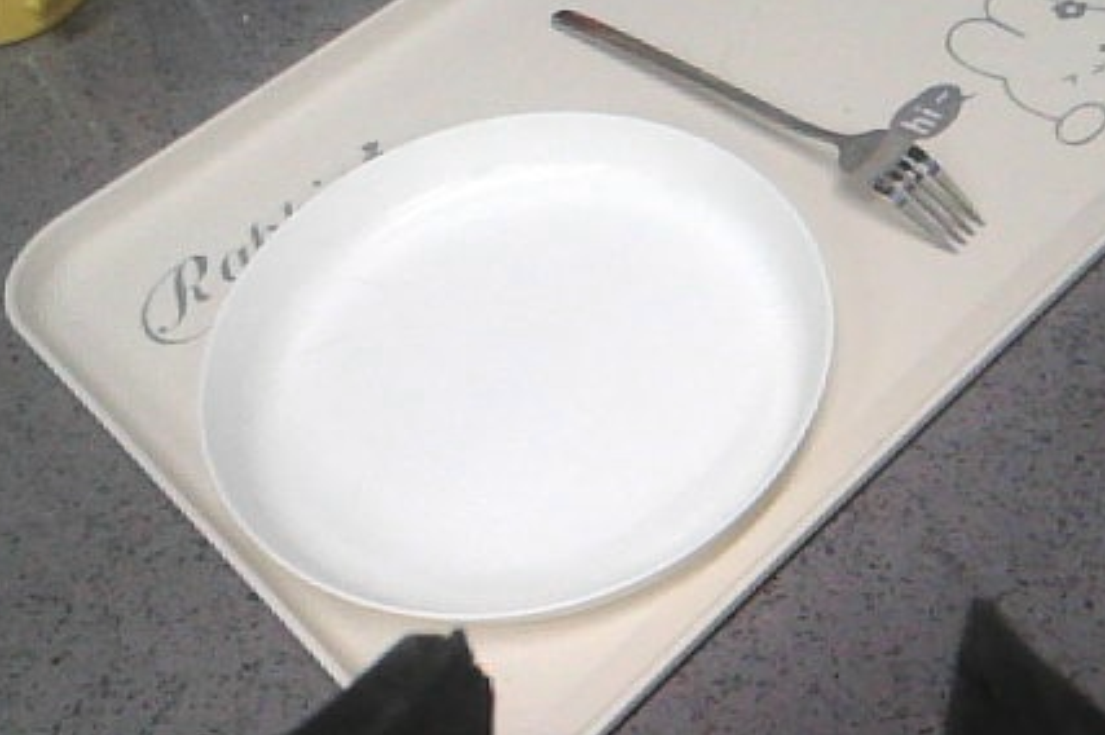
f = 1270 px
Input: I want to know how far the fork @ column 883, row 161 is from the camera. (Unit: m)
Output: I'd say 0.398 meters.
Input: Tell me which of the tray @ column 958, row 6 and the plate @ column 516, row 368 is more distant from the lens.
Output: That would be the tray.
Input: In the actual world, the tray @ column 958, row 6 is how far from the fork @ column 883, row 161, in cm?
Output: Roughly 9.9 centimeters.
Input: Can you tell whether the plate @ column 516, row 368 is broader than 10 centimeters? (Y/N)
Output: Y
